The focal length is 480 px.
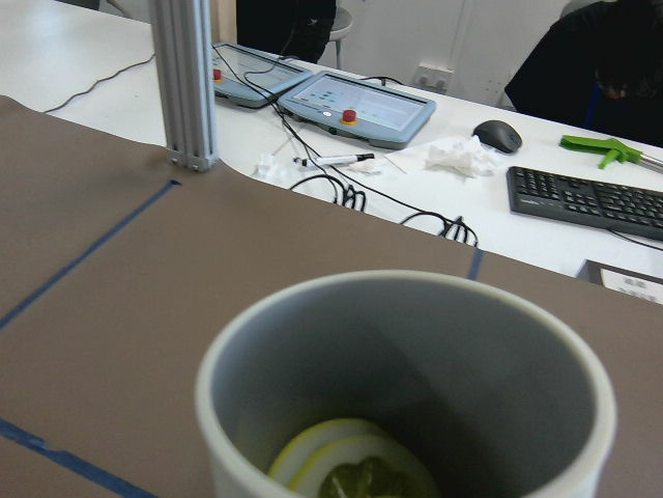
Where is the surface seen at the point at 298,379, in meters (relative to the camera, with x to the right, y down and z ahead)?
(-0.012, 0.045, 0.163)

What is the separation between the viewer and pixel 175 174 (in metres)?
0.650

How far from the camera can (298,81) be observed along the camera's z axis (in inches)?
43.06

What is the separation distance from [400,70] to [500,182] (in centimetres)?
171.1

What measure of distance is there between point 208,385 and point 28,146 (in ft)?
2.290

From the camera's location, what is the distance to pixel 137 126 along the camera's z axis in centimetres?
94.6

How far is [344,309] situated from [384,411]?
0.170 ft

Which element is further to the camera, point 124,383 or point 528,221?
point 528,221

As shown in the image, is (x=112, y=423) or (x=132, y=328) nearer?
(x=112, y=423)

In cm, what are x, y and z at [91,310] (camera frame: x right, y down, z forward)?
(-23.6, 6.2, 46.9)

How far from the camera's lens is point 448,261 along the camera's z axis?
1.860ft

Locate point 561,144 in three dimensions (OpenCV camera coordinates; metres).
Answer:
(0.496, -0.222, 1.038)

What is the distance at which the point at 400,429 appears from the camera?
186 mm

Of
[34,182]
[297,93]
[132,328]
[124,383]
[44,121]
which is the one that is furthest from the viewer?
[297,93]

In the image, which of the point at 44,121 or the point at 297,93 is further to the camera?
the point at 297,93

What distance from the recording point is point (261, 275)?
1.728 ft

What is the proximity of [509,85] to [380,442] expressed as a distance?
4.808ft

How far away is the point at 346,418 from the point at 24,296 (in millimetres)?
431

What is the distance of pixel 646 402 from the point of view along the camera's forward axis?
44.6 centimetres

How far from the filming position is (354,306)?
15.9 cm

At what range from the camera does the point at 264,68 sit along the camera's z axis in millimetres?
1127

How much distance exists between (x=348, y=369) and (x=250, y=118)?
905 millimetres

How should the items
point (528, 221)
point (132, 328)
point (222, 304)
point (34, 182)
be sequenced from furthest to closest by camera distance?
point (528, 221), point (34, 182), point (222, 304), point (132, 328)
